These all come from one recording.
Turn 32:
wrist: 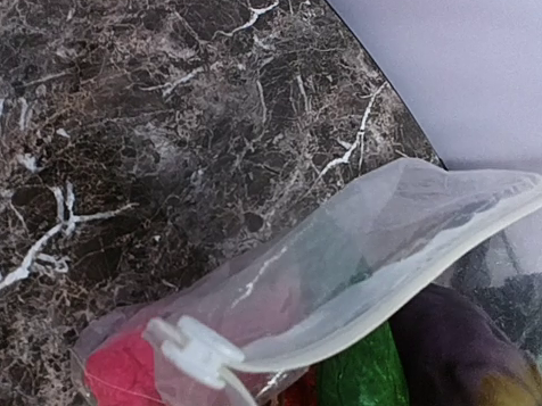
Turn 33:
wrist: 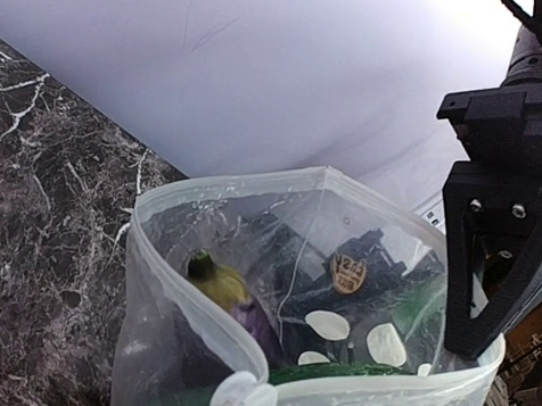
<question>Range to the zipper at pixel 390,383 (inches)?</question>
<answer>4 inches</answer>
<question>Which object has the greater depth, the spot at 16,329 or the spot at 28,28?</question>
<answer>the spot at 28,28</answer>
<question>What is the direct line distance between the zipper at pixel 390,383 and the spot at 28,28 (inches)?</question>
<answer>24 inches</answer>
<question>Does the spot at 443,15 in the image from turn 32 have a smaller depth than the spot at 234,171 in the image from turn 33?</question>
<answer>yes</answer>
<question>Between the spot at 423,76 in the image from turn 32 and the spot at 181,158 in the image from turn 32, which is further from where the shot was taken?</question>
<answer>the spot at 423,76 in the image from turn 32</answer>
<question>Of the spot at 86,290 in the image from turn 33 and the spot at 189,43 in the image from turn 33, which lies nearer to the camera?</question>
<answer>the spot at 86,290 in the image from turn 33</answer>
